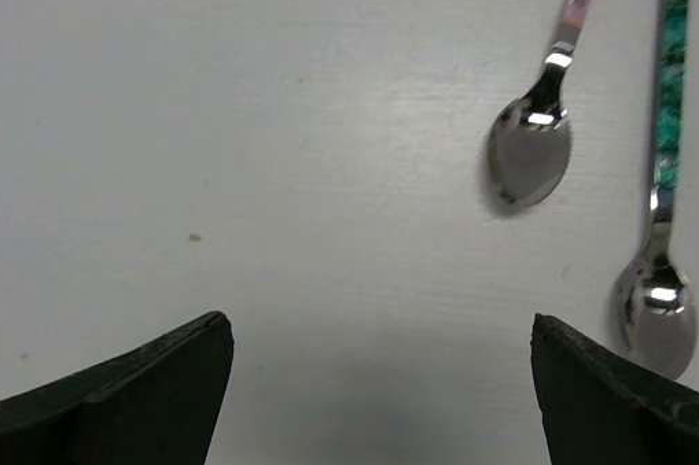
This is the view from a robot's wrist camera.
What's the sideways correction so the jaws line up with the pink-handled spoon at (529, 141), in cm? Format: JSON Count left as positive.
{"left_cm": -6.7}
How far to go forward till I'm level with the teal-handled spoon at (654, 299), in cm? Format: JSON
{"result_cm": 7.3}
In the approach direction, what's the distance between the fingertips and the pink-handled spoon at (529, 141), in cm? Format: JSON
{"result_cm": 12.9}
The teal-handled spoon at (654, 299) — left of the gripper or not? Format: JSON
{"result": false}
